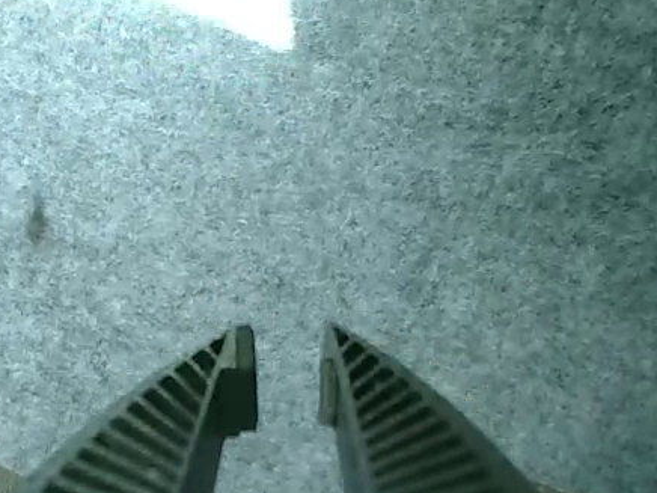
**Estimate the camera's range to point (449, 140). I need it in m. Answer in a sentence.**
From the viewpoint of this photo, point (449, 140) is 0.231 metres away.

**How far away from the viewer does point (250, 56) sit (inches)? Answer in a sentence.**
From where the picture was taken, point (250, 56) is about 9.1 inches away.

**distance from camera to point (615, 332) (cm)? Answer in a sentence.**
Along the camera's viewing axis, point (615, 332) is 23.7 centimetres out.

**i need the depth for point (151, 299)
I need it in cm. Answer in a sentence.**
Point (151, 299) has a depth from the camera of 25.3 centimetres.

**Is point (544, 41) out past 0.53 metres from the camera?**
no

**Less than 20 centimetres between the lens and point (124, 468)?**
yes

